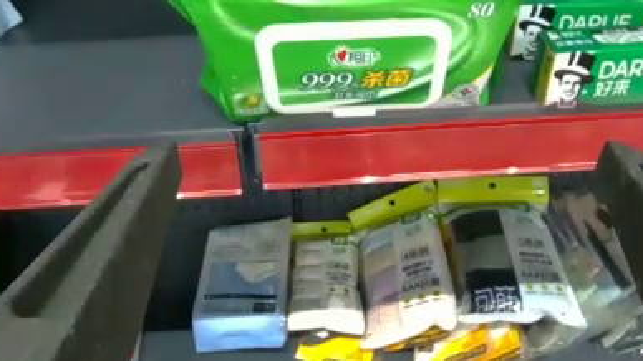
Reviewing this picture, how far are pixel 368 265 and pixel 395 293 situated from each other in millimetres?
73

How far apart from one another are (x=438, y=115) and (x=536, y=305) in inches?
13.79

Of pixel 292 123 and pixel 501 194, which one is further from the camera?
pixel 501 194

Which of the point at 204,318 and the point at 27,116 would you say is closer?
the point at 27,116

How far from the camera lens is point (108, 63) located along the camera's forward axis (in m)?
0.467

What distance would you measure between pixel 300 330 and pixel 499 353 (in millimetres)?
248

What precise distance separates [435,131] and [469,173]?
3.9 centimetres

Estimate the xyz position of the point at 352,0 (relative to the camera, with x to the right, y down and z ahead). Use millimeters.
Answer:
(16, -100, 302)

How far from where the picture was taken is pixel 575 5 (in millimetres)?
388

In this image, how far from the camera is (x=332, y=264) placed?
76.4 centimetres

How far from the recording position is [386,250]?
0.745 m

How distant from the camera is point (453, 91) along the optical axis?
1.163ft

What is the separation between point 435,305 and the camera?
2.142 ft

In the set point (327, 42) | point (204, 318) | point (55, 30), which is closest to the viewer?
point (327, 42)

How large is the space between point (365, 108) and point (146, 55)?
0.721 ft

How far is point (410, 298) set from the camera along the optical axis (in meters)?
0.670

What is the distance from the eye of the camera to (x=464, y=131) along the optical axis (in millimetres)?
370

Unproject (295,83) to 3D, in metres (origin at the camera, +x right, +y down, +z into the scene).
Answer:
(-0.017, -0.061, 0.342)

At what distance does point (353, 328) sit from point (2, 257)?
21.21 inches

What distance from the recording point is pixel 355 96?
35.0 cm

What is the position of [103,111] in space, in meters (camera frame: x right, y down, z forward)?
(-0.164, -0.052, 0.414)

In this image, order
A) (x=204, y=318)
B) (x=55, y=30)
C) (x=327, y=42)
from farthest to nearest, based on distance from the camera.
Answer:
1. (x=204, y=318)
2. (x=55, y=30)
3. (x=327, y=42)

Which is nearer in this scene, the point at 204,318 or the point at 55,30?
the point at 55,30
